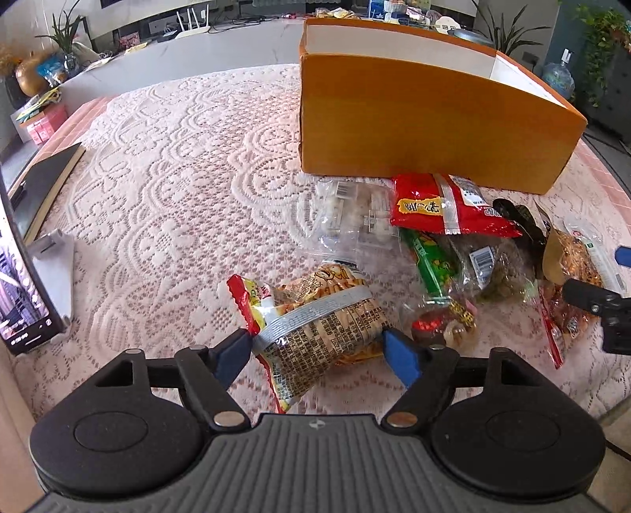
What's the range from the camera to the spot at pixel (475, 140) in inches? No need to be exact. Number only. Answer: 9
in the picture how much farther away the spot at pixel (192, 61) is than the spot at pixel (459, 382)
[inches] No need to be exact. Number only. Answer: 45
Find the distance between the spot at pixel (130, 198) and the camera. [inches] No need to be exact. Number only. Answer: 10
what depth is the spot at pixel (446, 89) at
[inches] No need to be exact. Number only. Answer: 7
i need the depth for the spot at pixel (546, 246)
[inches] No need to be exact. Number only. Answer: 7
Not the pixel distance, the real one: how far is the spot at pixel (475, 140) from the spot at pixel (546, 246) in inches? No need to be exact. Number only. Answer: 4
Estimate how far from the lens the spot at pixel (463, 317) is. [inches] No need to be exact. Number only. Answer: 6
